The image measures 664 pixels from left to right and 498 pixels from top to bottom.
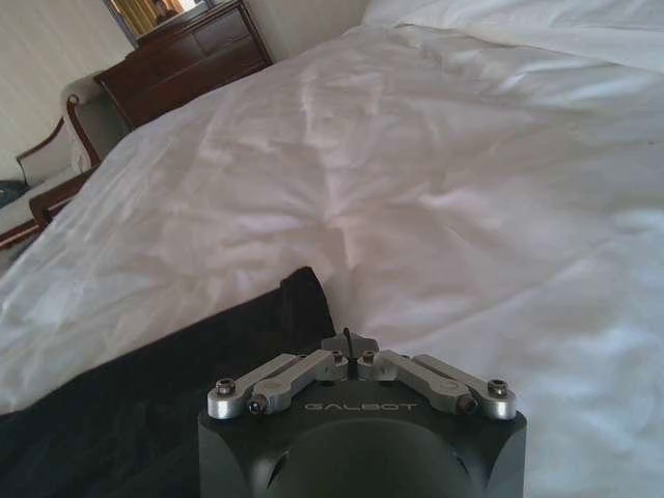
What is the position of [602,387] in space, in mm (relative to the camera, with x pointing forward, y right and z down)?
(213, 144, 71)

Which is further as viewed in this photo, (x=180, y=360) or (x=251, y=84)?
(x=251, y=84)

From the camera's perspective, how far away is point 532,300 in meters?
0.265

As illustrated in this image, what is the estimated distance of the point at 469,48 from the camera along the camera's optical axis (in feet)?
2.343

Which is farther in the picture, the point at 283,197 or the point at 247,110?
the point at 247,110

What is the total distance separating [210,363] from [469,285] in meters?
0.229

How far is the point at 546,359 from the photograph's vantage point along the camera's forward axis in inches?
9.23

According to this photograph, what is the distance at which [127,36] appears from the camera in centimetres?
303.0

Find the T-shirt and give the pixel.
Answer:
[209,363]

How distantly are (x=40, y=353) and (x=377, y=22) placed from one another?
51.62 inches

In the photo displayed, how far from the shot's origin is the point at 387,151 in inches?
21.34

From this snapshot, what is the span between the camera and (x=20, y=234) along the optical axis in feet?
10.023

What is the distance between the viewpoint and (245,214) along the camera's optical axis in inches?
22.81

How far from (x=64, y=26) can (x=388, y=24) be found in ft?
9.723

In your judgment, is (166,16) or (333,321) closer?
(333,321)

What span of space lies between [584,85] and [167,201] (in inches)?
25.83

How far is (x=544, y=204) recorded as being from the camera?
1.066 ft

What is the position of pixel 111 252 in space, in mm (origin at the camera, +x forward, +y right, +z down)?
(643, -344, 0)
